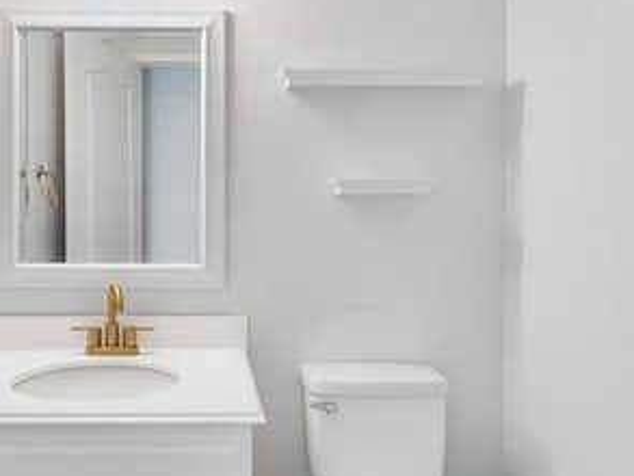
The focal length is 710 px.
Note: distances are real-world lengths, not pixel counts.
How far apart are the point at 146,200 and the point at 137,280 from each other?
0.79 ft

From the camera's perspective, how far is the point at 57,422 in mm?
1412

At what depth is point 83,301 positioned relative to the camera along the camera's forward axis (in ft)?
6.74

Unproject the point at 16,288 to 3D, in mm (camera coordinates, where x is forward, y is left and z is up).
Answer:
(2008, 892, -153)

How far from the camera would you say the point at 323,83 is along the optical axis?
6.68 feet

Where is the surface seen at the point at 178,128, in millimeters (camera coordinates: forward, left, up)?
(2062, 413, 325)

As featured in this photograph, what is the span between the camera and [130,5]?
2021mm

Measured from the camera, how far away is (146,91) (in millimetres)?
2043

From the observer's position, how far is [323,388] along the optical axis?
196 cm

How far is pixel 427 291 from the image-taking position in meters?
2.21

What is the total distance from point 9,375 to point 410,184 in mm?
1217

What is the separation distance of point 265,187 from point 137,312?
0.54 metres

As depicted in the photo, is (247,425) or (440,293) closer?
(247,425)

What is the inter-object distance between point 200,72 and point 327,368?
0.94 m

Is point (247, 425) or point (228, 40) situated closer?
point (247, 425)

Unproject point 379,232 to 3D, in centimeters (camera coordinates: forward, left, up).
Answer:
(218, -18, 2)

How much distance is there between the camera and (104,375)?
192cm

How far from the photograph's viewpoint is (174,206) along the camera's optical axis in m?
2.08

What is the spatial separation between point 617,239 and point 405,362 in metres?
0.75

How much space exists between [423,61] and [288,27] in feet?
1.37

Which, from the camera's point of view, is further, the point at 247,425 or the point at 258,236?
the point at 258,236
